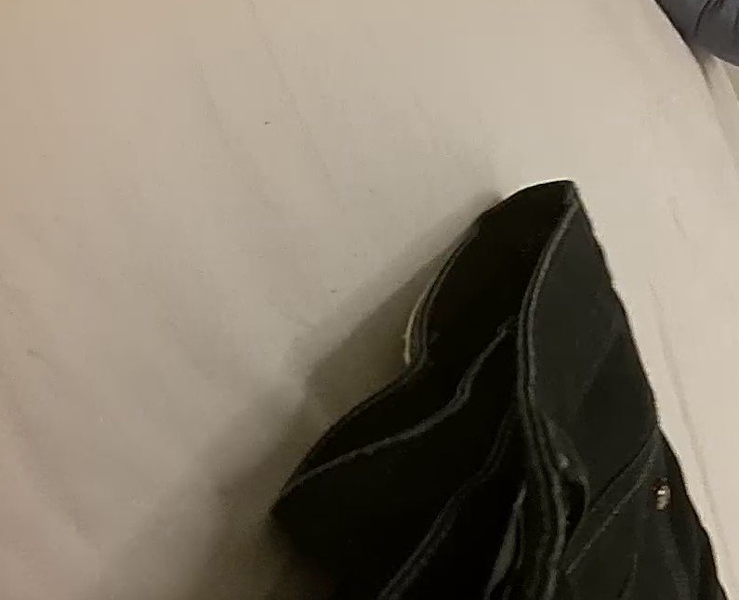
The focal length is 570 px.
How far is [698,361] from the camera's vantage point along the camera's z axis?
332mm

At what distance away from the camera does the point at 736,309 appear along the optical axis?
472mm

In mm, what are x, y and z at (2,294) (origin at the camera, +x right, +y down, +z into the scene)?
(-62, -4, 81)

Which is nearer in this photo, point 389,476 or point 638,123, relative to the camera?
point 389,476

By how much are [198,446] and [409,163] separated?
0.101 meters

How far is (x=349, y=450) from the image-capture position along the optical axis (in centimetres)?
11.5

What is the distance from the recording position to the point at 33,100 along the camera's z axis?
9.2 cm

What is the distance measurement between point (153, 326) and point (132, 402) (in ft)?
0.048

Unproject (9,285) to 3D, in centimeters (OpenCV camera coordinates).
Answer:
(-6.1, -0.5, 8.3)

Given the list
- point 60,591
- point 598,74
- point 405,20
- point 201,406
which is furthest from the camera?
point 598,74

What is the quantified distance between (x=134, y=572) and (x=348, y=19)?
6.16 inches

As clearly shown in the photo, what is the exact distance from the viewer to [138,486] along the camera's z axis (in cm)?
8.8

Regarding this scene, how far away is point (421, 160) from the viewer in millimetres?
167

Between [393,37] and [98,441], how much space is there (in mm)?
150

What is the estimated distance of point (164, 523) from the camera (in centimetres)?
8.9

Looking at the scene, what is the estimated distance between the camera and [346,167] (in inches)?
5.65

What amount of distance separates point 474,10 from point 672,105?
0.377 m

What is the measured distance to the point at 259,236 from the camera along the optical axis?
0.121 meters

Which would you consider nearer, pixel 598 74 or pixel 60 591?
pixel 60 591

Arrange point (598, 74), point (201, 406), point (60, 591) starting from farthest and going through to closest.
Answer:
1. point (598, 74)
2. point (201, 406)
3. point (60, 591)

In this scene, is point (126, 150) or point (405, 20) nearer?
point (126, 150)

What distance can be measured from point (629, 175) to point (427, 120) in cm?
19.5

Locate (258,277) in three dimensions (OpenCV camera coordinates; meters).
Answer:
(-0.023, -0.005, 0.118)
